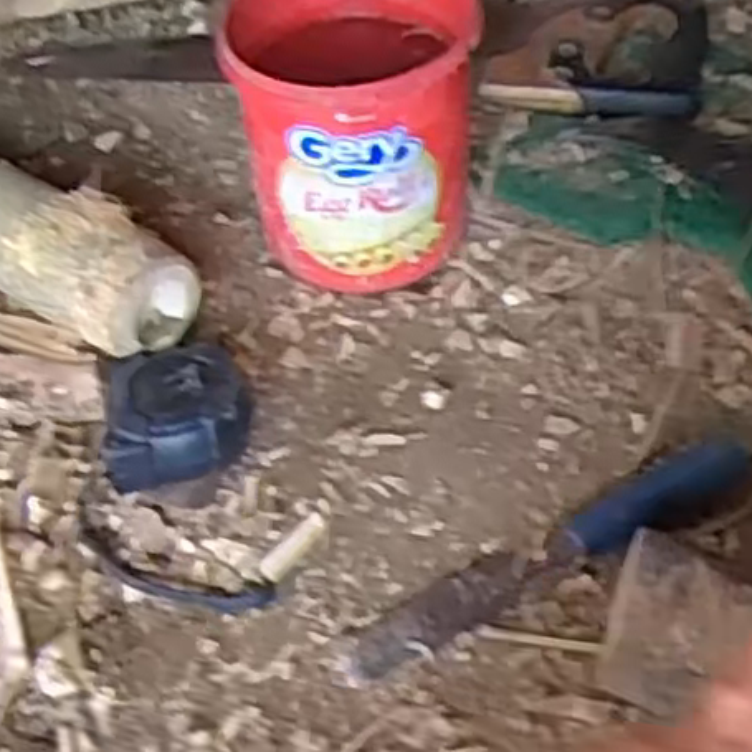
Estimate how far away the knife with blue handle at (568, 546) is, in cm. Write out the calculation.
Edge pixels: (344, 658), (751, 452)
Physical size ≈ 22.5 cm
Apparent size = √((751 - 344)² + (658 - 452)²) = 456 px
Focal length ≈ 1140 px
Depth = focal length × physical size / apparent size = 1140 × 22.5 / 456 = 56.2 cm
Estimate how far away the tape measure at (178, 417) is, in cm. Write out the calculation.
Edge pixels: (104, 409), (254, 409)
Physical size ≈ 8.3 cm
Apparent size = 254 - 104 = 150 px
Depth = focal length × physical size / apparent size = 1140 × 8.3 / 150 = 63.1 cm
